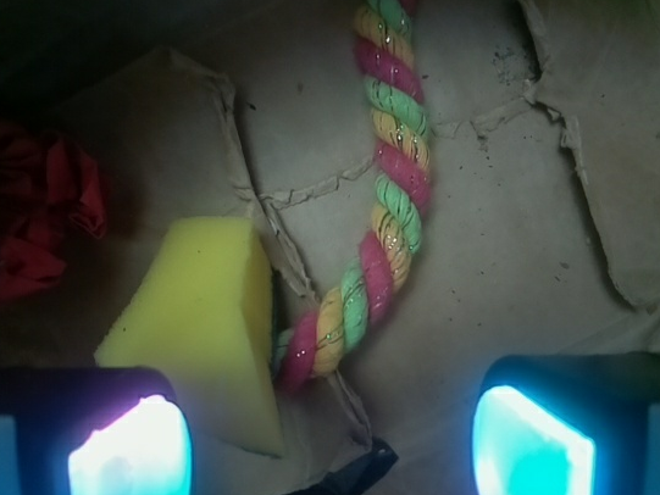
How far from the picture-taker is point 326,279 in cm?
15.4

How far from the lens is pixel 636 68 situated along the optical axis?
155 mm

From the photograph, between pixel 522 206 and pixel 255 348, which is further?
pixel 522 206

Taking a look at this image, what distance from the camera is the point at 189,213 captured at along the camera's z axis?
148mm

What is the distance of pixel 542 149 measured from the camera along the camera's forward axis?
16.0 cm

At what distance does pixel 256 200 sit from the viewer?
14.8cm

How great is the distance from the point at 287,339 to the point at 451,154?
0.314 feet

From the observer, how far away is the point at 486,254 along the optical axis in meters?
0.16

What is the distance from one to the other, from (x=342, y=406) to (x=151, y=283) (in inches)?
2.84

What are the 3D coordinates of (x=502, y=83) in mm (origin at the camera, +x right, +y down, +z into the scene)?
(68, -65, 159)

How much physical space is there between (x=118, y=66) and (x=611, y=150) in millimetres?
192

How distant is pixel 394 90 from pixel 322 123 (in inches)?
1.24

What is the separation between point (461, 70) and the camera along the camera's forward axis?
6.19 inches

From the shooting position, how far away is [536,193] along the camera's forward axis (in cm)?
16.1

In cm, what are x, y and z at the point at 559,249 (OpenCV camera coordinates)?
(9.2, 0.1, 16.1)

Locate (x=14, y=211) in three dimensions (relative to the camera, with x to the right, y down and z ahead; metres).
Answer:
(-0.095, -0.011, 0.113)

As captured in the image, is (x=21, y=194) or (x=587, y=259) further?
(x=587, y=259)

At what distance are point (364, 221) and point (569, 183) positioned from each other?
0.277 feet

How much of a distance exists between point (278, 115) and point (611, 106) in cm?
13.2

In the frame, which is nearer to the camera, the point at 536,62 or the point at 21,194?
the point at 21,194

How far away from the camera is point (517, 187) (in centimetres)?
16.1
